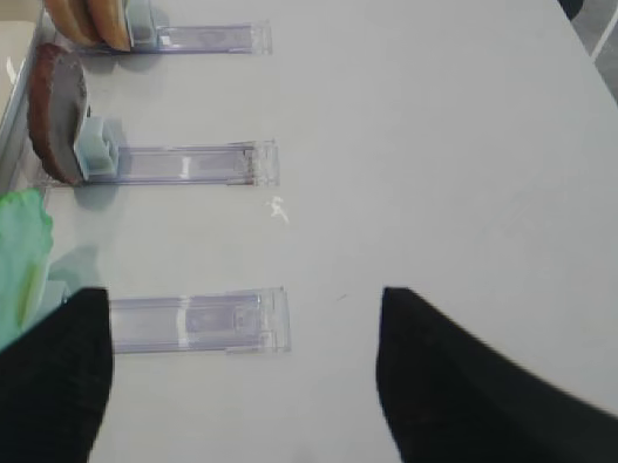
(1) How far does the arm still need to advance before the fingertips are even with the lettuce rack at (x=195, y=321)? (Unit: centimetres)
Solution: 19.3 centimetres
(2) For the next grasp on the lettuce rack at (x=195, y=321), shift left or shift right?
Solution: left
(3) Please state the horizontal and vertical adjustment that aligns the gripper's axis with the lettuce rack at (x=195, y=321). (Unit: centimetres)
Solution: 2.9 centimetres left / 12.5 centimetres down
